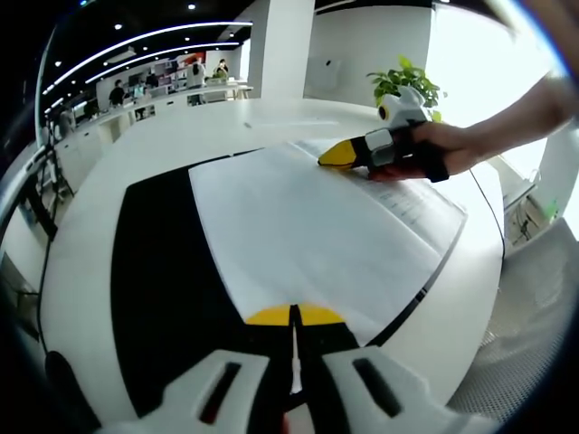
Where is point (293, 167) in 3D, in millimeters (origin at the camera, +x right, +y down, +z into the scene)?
(0, -68, 261)

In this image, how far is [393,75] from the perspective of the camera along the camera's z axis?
0.603 m

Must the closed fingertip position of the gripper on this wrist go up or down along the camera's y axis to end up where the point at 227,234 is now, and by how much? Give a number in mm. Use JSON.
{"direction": "up", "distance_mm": 42}

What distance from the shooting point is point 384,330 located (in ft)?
0.358

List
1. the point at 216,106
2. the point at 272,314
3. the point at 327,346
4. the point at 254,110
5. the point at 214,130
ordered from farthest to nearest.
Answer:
the point at 216,106 → the point at 254,110 → the point at 214,130 → the point at 272,314 → the point at 327,346

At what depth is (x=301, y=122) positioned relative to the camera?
1.637 feet

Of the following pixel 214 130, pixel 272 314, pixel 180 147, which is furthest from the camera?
pixel 214 130

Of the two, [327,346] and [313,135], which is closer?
[327,346]

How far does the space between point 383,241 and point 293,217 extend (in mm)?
92

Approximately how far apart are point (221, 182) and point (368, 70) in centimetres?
303.5

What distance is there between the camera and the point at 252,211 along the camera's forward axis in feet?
0.632

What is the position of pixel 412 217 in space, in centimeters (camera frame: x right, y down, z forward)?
(14.5, 0.1, 19.9)

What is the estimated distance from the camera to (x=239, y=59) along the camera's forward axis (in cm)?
457.3

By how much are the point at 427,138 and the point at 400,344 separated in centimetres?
24.3

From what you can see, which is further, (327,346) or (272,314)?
(272,314)

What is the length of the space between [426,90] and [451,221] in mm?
761

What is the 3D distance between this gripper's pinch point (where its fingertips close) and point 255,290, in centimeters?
3.4

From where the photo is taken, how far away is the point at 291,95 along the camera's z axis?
2.573 meters

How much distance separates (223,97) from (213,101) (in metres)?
0.252

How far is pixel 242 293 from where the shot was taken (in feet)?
0.413

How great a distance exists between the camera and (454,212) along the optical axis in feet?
0.731

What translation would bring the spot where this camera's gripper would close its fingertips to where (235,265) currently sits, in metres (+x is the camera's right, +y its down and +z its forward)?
(-0.049, -0.020, 0.028)

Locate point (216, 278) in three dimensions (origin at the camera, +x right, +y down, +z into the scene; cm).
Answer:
(-5.9, 4.7, 13.4)

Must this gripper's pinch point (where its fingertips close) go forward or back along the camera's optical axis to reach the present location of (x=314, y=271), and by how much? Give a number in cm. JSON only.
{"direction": "forward", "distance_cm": 2.9}

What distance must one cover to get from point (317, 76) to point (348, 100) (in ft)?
2.774

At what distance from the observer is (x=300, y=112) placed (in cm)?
62.7
